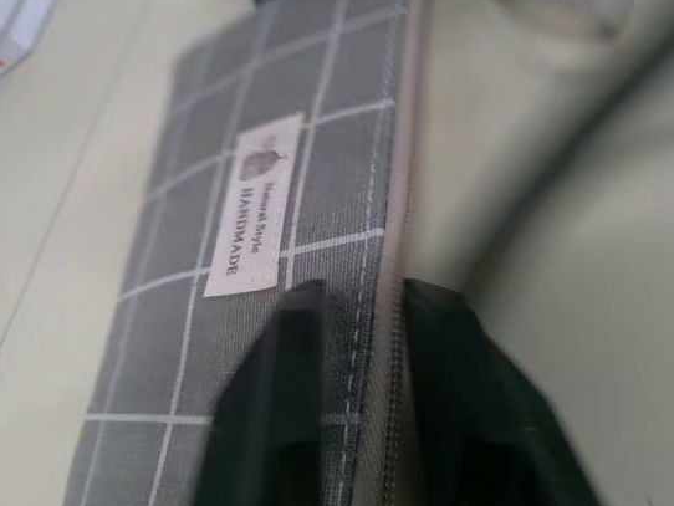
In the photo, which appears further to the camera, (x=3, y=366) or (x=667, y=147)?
(x=3, y=366)

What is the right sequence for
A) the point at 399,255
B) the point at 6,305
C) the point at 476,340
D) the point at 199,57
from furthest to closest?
the point at 6,305
the point at 199,57
the point at 399,255
the point at 476,340

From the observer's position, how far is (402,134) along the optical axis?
123mm

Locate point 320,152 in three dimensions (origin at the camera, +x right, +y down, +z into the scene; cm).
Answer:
(-0.5, -2.7, 13.1)

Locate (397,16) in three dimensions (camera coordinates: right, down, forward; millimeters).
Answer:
(17, -68, 142)

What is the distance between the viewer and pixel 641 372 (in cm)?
9.4

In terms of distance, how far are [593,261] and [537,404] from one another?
0.05m

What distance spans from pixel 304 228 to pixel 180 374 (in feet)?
0.16

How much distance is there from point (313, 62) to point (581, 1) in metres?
0.08

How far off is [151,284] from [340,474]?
0.300 feet

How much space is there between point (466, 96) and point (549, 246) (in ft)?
0.18

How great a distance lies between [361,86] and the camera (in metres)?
0.14

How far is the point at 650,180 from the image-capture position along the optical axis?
0.353ft

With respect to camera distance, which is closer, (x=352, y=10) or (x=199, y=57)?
(x=352, y=10)

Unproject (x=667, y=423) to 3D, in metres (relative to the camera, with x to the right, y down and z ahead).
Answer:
(0.059, 0.030, 0.089)

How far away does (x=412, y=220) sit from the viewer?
13.1 cm

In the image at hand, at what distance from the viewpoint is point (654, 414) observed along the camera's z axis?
0.09m

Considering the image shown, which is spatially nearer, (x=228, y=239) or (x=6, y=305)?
(x=228, y=239)

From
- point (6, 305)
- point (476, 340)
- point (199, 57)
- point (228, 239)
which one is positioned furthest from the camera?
point (6, 305)

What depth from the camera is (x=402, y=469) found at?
0.09 m

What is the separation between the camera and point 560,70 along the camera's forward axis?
0.426 feet

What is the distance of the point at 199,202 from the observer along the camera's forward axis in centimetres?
15.2
